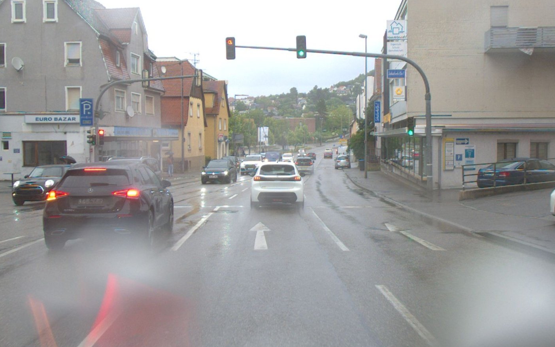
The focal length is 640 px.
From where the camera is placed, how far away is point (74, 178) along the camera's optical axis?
405 inches

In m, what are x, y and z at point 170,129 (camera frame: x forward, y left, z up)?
(52.40, 8.73, 3.40)

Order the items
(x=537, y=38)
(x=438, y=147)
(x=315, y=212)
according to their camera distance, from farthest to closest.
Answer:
(x=537, y=38), (x=438, y=147), (x=315, y=212)

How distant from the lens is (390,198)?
2459 cm

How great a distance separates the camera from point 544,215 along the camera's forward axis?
1541 centimetres

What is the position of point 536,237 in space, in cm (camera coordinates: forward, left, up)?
(1166, -475, -113)

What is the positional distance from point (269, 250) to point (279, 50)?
785 inches

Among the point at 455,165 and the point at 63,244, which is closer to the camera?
the point at 63,244

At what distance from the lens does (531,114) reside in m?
35.6

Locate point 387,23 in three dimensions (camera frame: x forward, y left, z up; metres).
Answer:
(36.13, -6.29, 8.13)

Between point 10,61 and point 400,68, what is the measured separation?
26325 millimetres

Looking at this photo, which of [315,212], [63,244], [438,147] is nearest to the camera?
[63,244]

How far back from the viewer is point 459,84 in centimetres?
3582

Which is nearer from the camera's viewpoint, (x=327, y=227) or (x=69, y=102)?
(x=327, y=227)

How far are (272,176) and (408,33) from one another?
20002 mm

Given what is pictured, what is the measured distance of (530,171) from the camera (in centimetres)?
2508

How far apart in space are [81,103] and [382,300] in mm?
31851

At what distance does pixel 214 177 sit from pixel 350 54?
14.3 meters

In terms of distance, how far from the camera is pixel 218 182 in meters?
40.4

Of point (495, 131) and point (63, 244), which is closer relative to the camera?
point (63, 244)

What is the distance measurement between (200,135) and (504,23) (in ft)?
134

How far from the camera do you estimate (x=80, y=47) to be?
142ft

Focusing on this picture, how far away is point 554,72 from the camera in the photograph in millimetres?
35293
